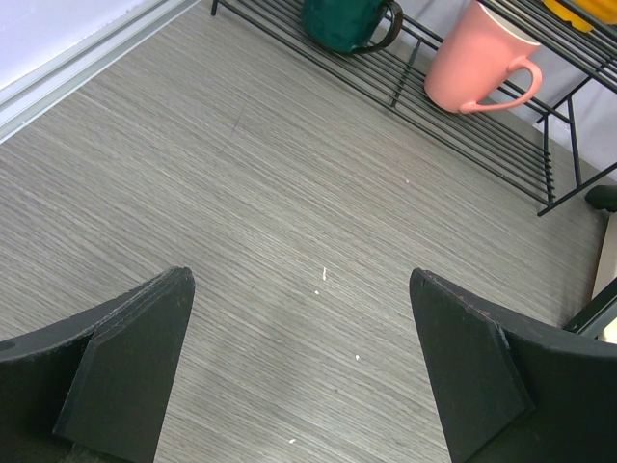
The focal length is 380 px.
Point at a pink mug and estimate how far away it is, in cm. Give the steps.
Pixel: (485, 48)
Edges: (460, 112), (515, 27)
Size in pixels = √((515 − 460)² + (112 − 27)²) = 101 px
True size ≈ 9.6 cm
Depth = focal length × true size ÷ size in pixels = 380 × 9.6 ÷ 101 = 36.1 cm
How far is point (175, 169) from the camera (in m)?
0.291
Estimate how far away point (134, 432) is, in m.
0.096
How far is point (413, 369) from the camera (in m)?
0.283
